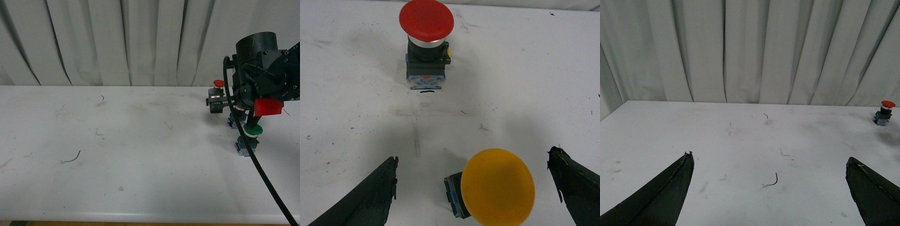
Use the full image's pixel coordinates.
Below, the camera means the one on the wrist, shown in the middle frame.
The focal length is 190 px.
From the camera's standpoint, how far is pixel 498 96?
20.1 centimetres

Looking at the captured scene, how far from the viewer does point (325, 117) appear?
16.5cm

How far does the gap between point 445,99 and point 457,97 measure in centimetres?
1.4

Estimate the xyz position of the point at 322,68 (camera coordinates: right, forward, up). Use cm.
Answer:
(-12.6, 18.2, 4.6)

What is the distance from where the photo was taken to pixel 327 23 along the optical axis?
0.203 metres

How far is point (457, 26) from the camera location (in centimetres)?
23.0

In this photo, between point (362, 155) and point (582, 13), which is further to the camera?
point (582, 13)

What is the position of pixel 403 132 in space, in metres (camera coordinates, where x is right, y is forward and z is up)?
(-0.043, 0.171, -0.016)

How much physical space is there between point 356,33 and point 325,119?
101mm

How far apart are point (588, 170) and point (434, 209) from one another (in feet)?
0.373

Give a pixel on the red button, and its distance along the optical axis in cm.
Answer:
(426, 19), 13.0 cm

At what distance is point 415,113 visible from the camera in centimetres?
17.9

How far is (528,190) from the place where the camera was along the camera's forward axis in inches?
3.59

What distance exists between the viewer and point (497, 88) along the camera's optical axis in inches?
8.04

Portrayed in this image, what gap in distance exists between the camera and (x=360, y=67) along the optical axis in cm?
18.9

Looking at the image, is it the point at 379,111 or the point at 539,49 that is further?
the point at 539,49

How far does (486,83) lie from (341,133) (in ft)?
0.495

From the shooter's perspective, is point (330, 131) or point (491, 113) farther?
point (491, 113)

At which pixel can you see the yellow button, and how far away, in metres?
(496, 185), 0.090 metres
